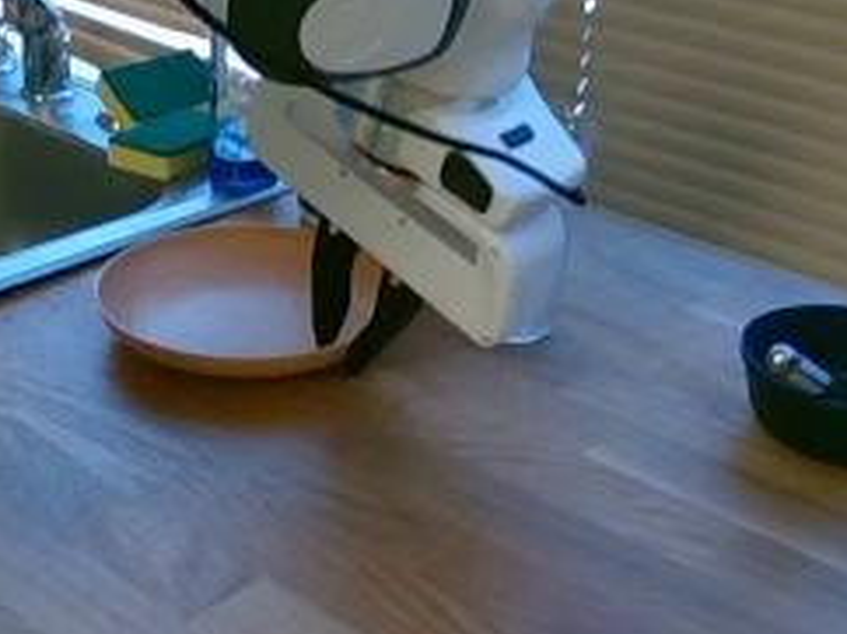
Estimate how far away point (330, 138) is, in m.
0.731
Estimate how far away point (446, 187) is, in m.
0.656
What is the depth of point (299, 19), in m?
0.549
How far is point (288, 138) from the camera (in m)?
0.752
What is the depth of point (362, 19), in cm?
55.8
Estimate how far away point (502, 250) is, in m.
0.659
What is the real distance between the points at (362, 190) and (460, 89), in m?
0.105
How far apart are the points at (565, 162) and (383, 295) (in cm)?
13.8
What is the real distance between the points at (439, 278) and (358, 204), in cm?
6.2
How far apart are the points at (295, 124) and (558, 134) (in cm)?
14.9
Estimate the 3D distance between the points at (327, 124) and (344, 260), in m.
0.081
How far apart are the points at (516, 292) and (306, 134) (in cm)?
15.3
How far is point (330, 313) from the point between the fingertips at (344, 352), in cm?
2.9
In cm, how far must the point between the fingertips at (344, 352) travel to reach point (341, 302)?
3.3
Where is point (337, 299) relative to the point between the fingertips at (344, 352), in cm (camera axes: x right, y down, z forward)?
-0.5, -2.9, -2.4
